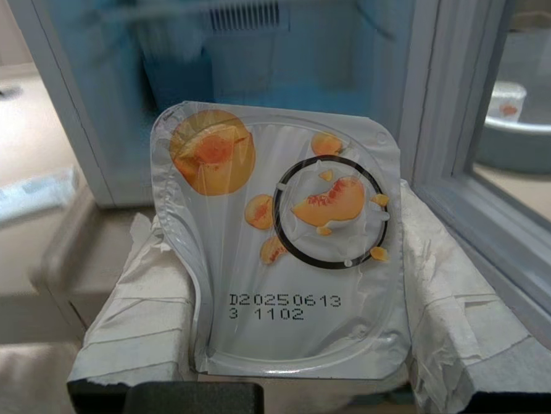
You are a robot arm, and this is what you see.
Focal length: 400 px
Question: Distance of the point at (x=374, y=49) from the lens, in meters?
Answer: approximately 0.436 m

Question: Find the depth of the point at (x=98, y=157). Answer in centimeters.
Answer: approximately 43.0 cm

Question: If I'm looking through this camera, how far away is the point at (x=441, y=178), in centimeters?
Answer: approximately 36.7 cm

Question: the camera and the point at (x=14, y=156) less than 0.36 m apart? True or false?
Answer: false

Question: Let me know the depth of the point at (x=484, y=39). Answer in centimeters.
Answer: approximately 29.4 cm

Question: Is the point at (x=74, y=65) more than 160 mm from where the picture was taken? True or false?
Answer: true

